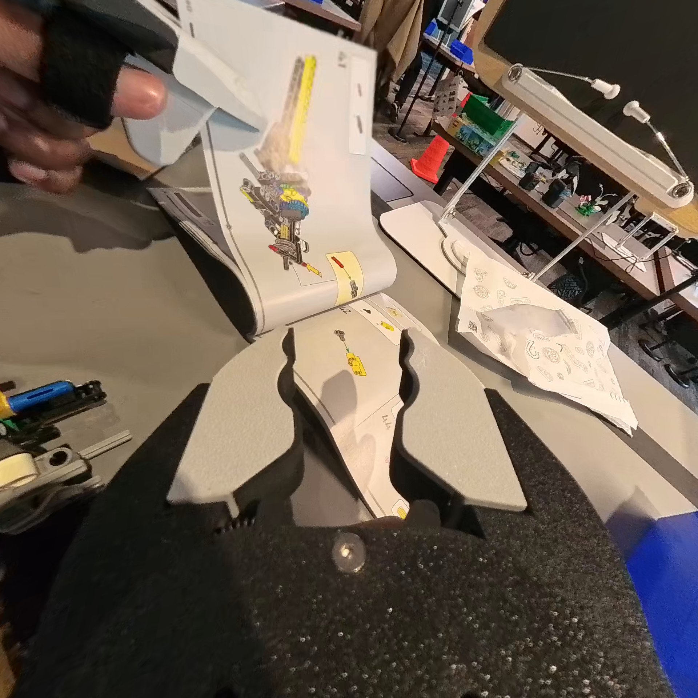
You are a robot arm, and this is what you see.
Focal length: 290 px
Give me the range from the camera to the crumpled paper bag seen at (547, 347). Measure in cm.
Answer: The camera is 30.0 cm from the crumpled paper bag seen at (547, 347).
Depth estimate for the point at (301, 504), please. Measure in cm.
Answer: Looks like 15.4 cm.
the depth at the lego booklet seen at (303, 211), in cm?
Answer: I'd say 20.3 cm.
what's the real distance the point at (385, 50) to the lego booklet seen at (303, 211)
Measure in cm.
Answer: I'd say 397.1 cm.
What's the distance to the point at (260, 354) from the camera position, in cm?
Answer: 10.5 cm, roughly.
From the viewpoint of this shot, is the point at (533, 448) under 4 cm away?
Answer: no
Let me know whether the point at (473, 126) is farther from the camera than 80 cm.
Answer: yes
